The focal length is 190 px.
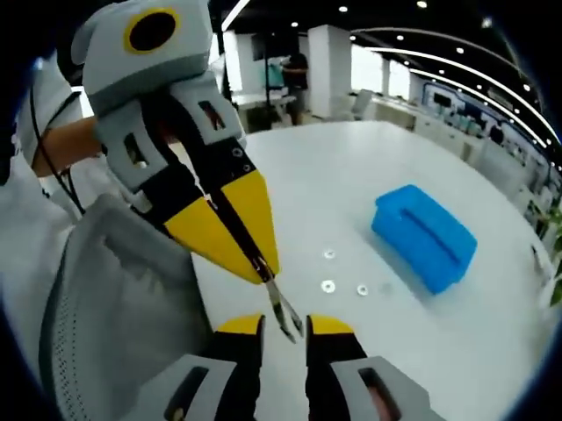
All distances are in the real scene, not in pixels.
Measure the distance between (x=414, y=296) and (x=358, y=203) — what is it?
19.2cm

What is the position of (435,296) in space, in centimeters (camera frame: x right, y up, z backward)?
(20.9, -10.0, -18.0)

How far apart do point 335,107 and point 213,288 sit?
4.186 meters

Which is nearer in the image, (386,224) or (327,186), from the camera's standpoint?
(386,224)

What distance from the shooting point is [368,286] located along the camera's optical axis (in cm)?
20.8

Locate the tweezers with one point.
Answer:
(280,308)

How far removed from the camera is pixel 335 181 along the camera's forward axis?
0.381 m

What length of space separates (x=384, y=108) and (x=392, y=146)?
278.1cm

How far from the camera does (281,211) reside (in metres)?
0.314

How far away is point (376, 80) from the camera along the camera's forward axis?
346.7 cm

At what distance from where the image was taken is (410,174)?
0.412 meters

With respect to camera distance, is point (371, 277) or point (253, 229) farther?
point (371, 277)

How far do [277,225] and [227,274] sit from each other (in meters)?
0.109

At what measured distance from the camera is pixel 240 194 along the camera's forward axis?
80mm

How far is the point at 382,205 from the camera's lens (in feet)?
0.773

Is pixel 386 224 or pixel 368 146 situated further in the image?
pixel 368 146

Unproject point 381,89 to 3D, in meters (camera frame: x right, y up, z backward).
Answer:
(2.776, 3.809, -3.726)

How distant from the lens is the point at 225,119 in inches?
3.30
